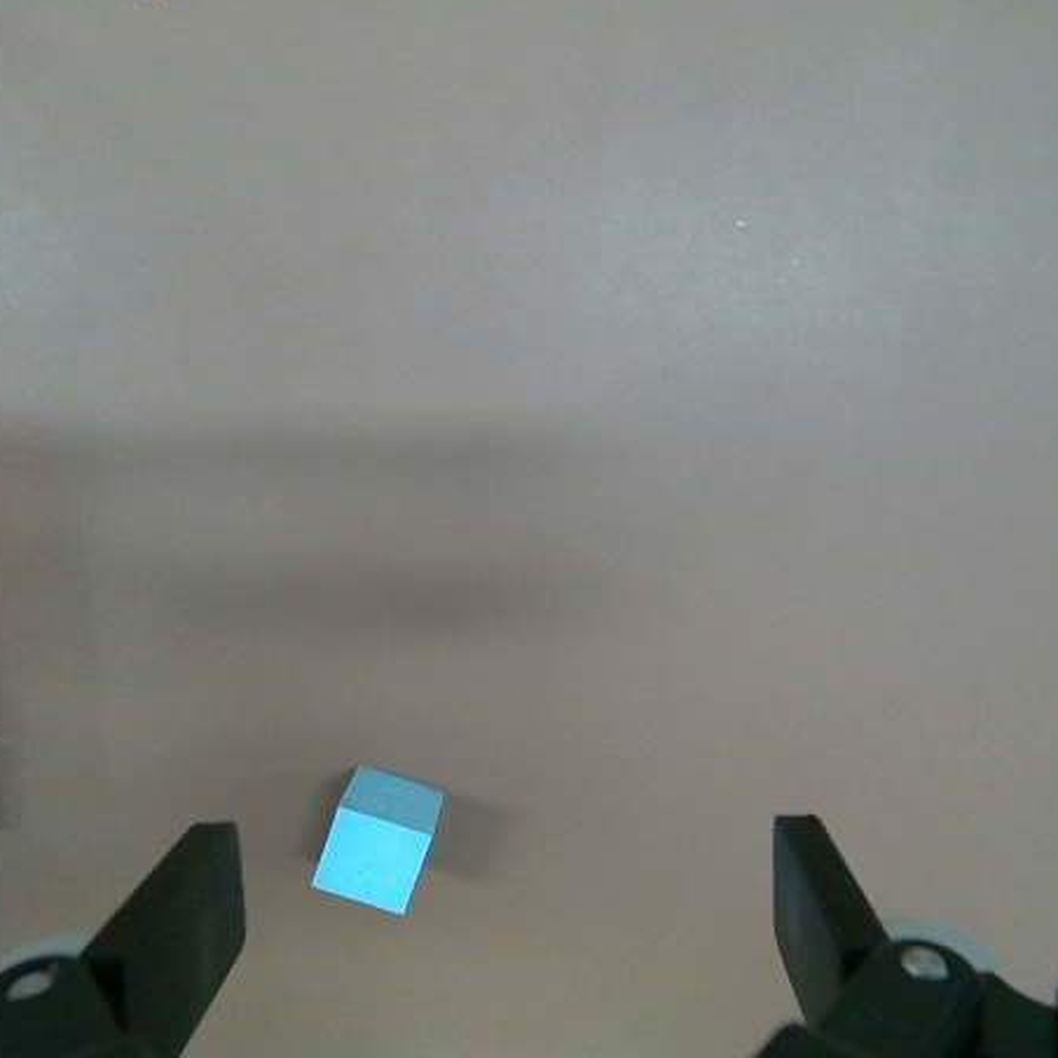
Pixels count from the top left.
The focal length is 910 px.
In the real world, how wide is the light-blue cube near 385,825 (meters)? about 0.061 m
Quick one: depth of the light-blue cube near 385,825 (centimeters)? about 56.0 cm
